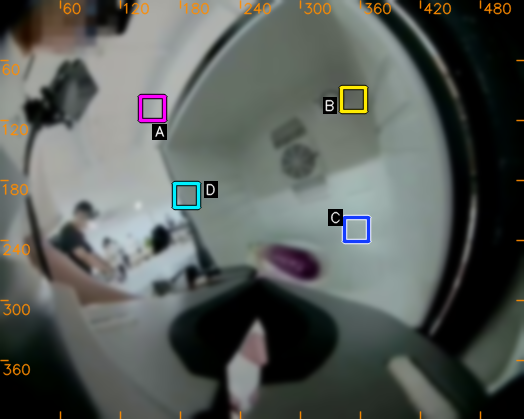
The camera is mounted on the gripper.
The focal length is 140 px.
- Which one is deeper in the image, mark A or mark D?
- Mark A
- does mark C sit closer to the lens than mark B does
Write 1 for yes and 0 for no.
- 0
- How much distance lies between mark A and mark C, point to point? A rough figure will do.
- 158 inches
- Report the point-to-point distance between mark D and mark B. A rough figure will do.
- 16 inches
